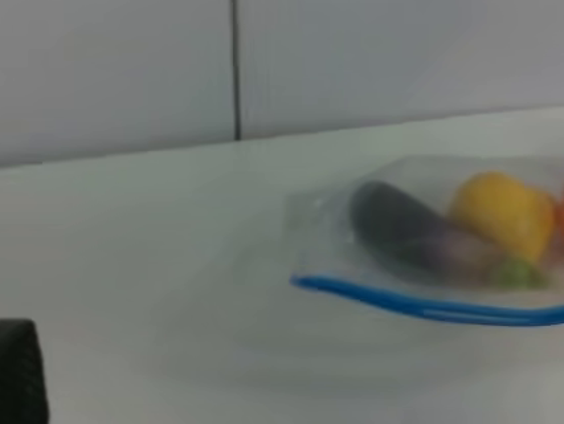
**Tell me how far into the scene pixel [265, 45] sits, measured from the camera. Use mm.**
601mm.

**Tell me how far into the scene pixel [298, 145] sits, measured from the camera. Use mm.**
606mm.

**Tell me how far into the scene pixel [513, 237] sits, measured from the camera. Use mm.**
522mm.

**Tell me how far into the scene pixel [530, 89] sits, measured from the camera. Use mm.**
716mm.

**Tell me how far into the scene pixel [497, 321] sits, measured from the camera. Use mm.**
468mm.

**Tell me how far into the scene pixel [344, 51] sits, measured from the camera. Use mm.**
624mm.

